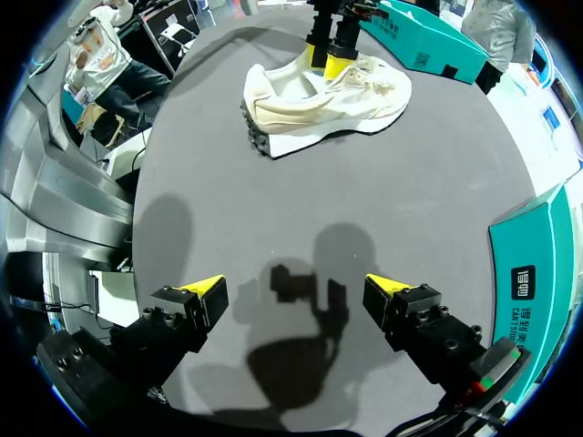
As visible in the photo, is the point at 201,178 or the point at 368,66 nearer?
the point at 368,66

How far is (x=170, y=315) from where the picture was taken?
57mm

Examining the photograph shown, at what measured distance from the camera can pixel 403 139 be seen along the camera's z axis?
0.262 m

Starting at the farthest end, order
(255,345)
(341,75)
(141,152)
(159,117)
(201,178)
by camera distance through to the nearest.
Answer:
(141,152) > (159,117) > (201,178) > (255,345) > (341,75)

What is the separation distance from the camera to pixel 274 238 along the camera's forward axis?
235 millimetres

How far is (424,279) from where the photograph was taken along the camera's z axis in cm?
20.2

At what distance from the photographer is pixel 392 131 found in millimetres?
268

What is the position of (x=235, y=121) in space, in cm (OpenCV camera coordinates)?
(-10.3, -15.1, 29.6)

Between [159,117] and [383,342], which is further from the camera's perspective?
[159,117]

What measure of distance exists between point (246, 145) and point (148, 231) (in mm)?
218

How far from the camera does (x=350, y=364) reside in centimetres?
17.9

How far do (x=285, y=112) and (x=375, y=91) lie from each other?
131mm

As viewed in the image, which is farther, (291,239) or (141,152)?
(141,152)

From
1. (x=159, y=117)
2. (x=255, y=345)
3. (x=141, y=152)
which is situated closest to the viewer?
(x=255, y=345)

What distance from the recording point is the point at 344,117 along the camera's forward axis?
0.745 ft

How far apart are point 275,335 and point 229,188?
20.4cm

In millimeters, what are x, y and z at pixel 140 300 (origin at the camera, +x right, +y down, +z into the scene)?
(-257, 152, 216)

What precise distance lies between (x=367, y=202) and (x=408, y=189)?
0.225 feet

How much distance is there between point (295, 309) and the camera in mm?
207

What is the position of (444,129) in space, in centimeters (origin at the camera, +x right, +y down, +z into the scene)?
(28.4, -15.3, 26.4)

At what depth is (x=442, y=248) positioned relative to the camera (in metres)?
0.210

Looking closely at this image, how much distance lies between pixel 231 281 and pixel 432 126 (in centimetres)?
41.7

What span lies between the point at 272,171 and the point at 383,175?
0.154 metres
